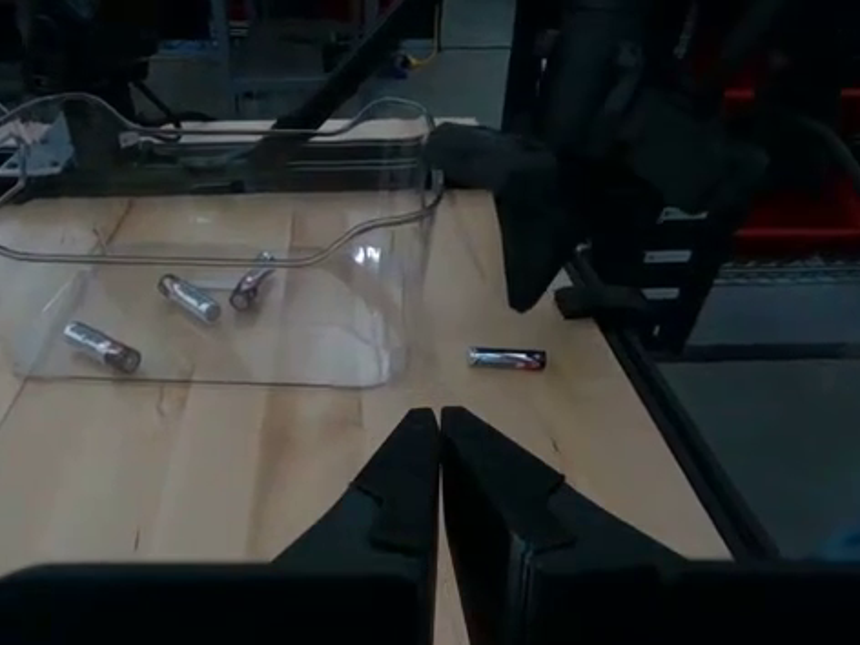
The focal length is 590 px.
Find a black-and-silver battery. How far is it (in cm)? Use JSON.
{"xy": [113, 354], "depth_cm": 31.0}
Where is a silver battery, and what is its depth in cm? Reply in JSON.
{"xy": [183, 292], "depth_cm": 27.5}
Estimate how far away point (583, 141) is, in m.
0.29
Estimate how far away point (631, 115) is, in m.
0.27
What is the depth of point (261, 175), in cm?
50.3
